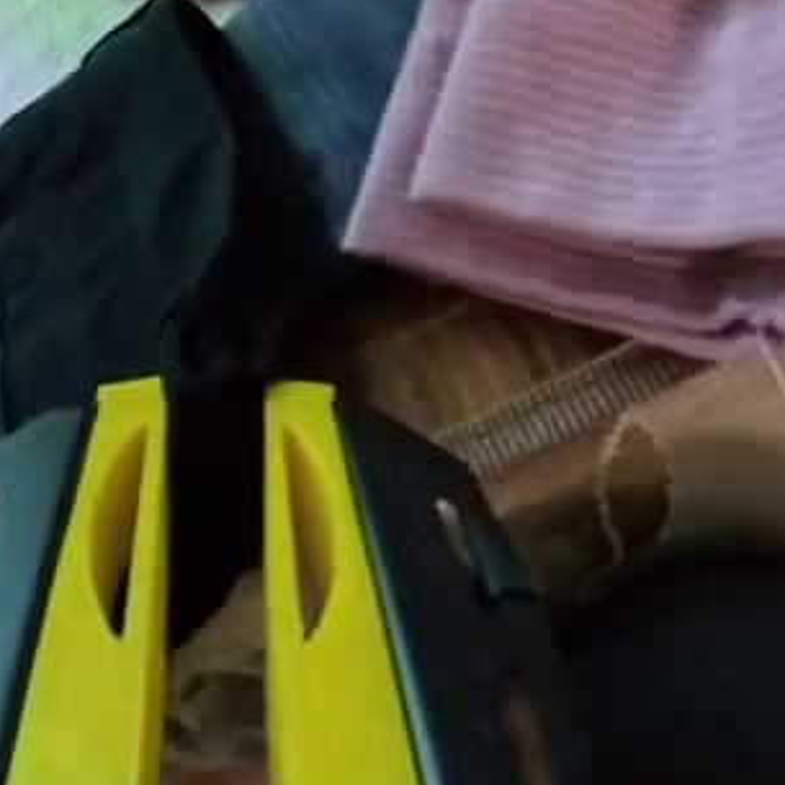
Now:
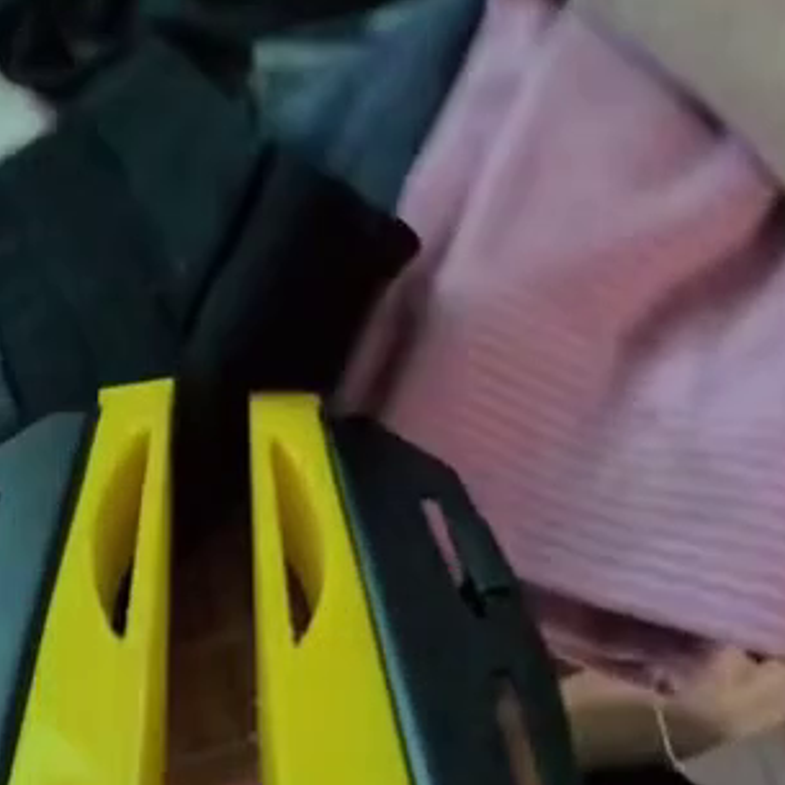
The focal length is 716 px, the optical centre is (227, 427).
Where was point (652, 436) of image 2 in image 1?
[722, 86]
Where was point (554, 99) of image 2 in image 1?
out of view
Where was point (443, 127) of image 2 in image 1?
out of view
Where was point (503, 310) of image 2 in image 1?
out of view
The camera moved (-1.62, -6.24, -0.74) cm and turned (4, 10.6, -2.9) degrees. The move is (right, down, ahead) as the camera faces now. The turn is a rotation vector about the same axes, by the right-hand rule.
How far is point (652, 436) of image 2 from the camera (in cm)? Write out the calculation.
Match in image 1: (722, 86)
Lens distortion: too large to triangulate
Depth by eye: about 15.4 cm
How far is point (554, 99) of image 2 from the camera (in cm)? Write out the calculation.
Match in image 1: out of view, so can't triangulate
Depth by eye: about 18.0 cm
